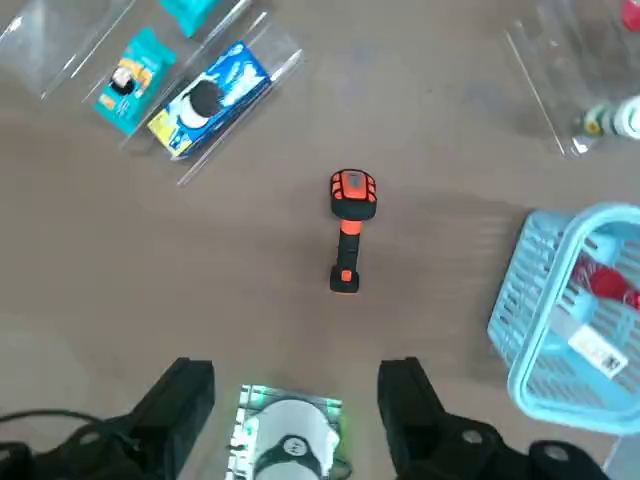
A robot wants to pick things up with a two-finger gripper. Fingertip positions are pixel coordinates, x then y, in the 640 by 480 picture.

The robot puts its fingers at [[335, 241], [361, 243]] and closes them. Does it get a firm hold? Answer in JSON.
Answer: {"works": true}

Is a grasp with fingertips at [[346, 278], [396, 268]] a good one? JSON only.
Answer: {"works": false, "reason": "finger_hits_object"}

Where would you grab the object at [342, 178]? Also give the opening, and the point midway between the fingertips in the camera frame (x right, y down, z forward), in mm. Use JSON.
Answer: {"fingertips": [[333, 230], [364, 232]], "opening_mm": 51, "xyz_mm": [42, -20, 626]}

